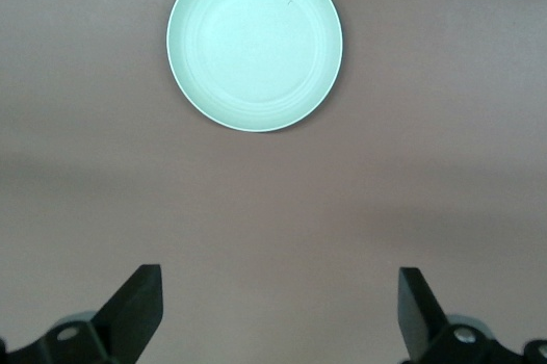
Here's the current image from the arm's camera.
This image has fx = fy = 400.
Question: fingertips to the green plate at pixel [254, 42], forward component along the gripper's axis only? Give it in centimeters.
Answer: 39.5 cm ahead.

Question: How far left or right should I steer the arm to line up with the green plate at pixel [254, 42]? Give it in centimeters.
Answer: For the green plate at pixel [254, 42]: 6.1 cm to the left.

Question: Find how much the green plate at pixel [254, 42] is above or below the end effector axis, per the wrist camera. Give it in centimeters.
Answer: Should be 13.1 cm up.

